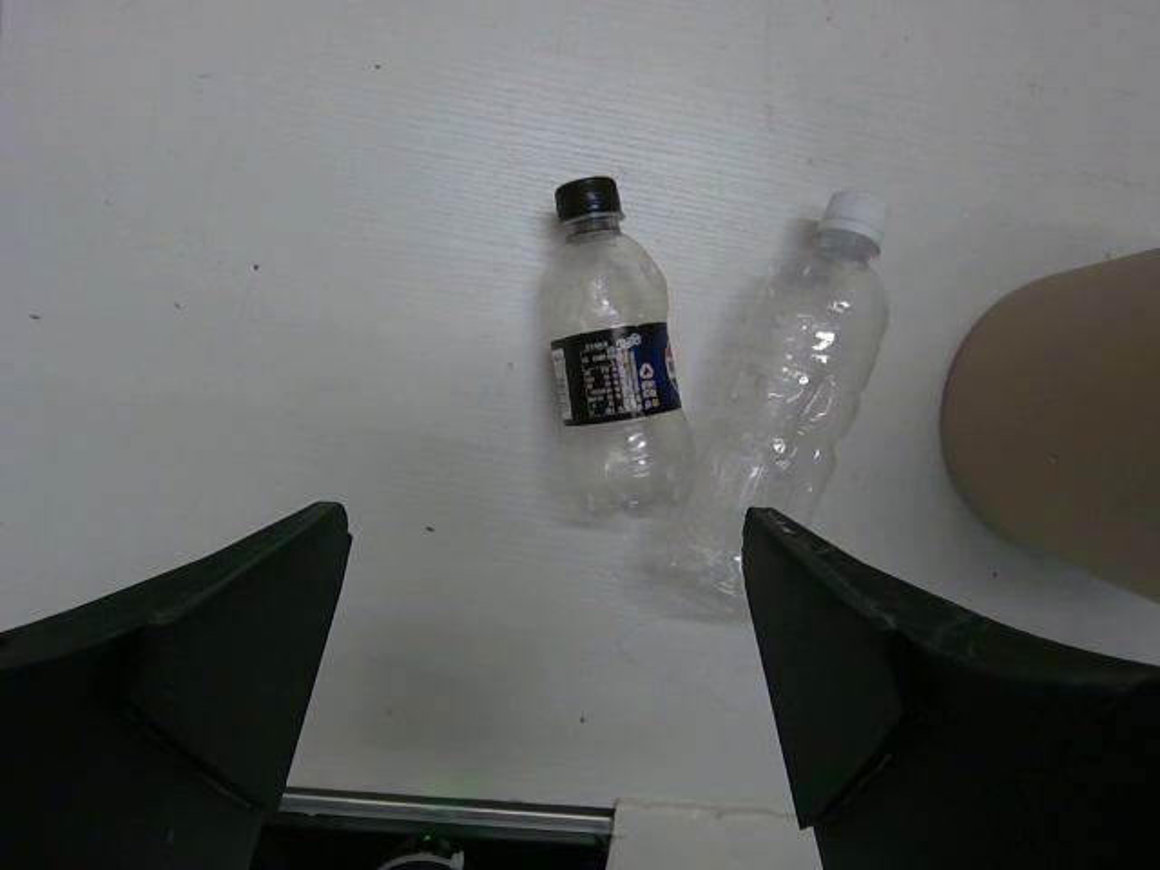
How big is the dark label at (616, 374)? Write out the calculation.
True span ≈ 5.3 cm
Endpoints: (558, 384), (672, 365)
Span in pixels = √((672 − 558)² + (384 − 365)²) = 116 px
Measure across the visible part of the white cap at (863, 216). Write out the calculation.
True span ≈ 2.8 cm
Endpoints: (828, 207), (886, 223)
Span in pixels = √((886 − 828)² + (223 − 207)²) = 60 px
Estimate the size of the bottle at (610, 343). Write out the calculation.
True span ≈ 15.4 cm
Endpoints: (584, 180), (639, 513)
Span in pixels = √((639 − 584)² + (513 − 180)²) = 338 px
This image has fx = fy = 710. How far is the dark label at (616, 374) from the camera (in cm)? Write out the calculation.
Distance = focal length × true span / span in pixels = 710 × 5.3 / 116 = 32.4 cm
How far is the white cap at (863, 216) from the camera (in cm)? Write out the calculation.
Distance = focal length × true span / span in pixels = 710 × 2.8 / 60 = 33.1 cm
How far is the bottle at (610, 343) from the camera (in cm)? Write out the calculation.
Distance = focal length × true span / span in pixels = 710 × 15.4 / 338 = 32.3 cm
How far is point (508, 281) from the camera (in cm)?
36.3
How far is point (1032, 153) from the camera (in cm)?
38.3
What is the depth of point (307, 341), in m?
0.356
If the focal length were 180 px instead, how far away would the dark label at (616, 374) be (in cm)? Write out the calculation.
Distance = focal length × true span / span in pixels = 180 × 5.3 / 116 = 8.2 cm
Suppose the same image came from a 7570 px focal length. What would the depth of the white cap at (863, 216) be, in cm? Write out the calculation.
Distance = focal length × true span / span in pixels = 7570 × 2.8 / 60 = 353.3 cm
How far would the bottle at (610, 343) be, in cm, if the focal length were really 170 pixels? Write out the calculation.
Distance = focal length × true span / span in pixels = 170 × 15.4 / 338 = 7.7 cm
